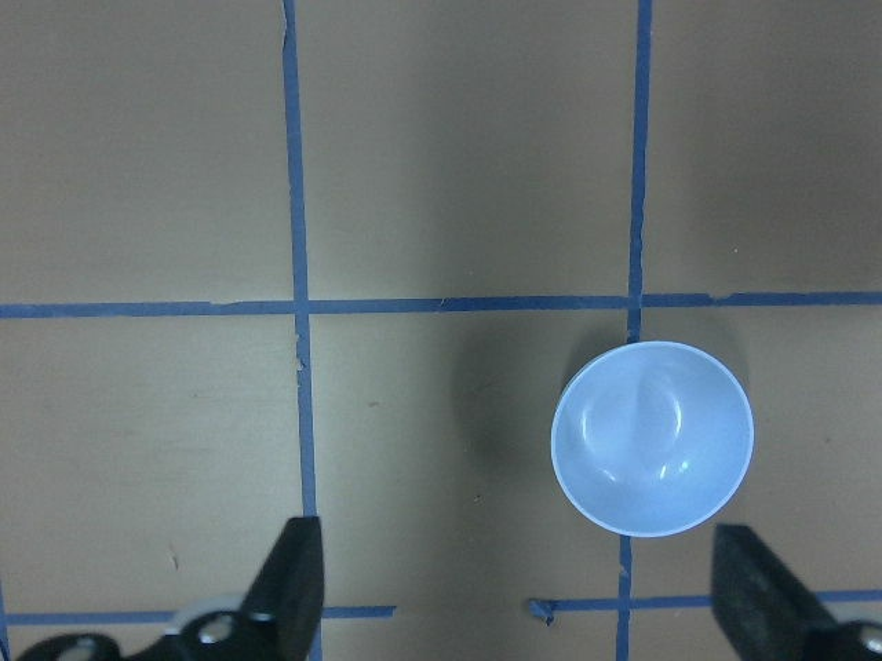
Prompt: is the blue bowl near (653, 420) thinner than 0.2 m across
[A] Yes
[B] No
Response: [A] Yes

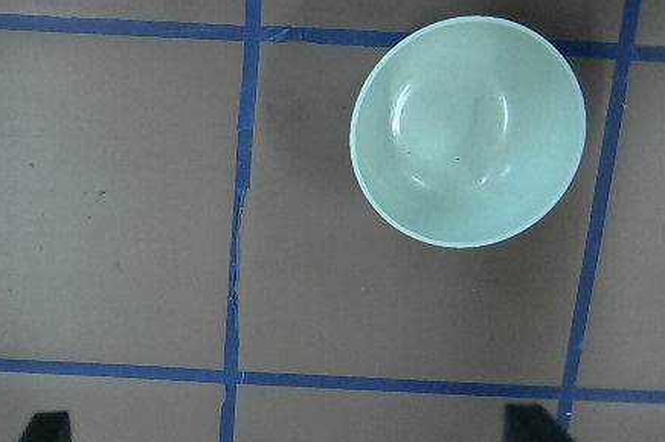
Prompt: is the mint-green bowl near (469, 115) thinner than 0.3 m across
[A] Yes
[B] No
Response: [A] Yes

